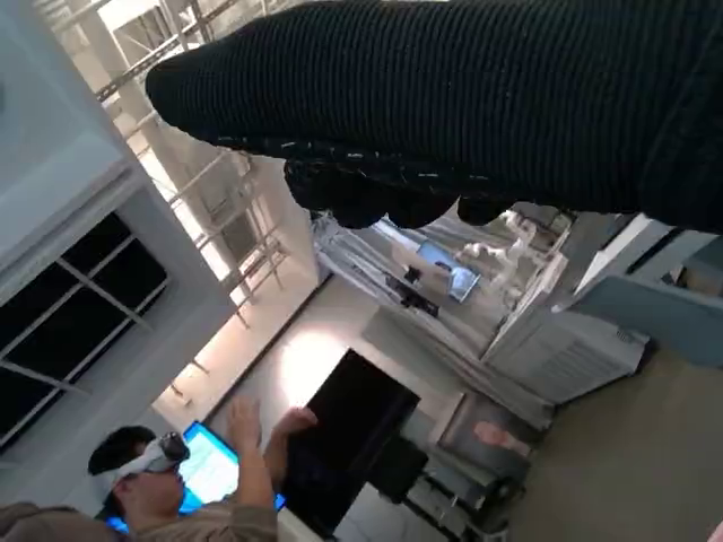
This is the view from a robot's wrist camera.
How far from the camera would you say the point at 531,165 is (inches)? 2.4
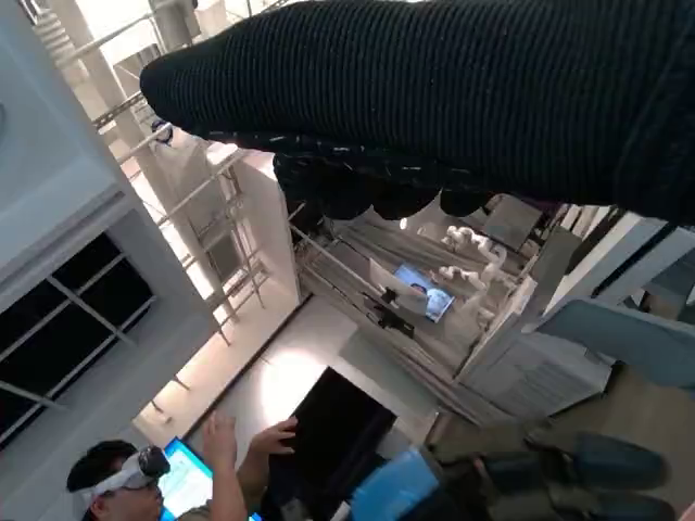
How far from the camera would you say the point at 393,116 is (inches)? 2.6
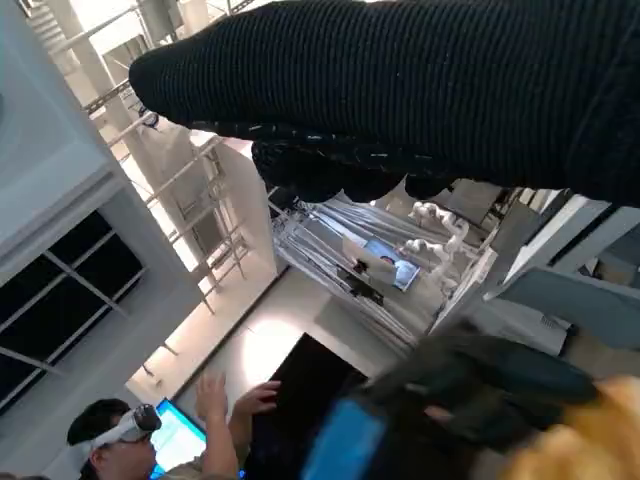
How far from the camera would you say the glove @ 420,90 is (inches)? 2.9
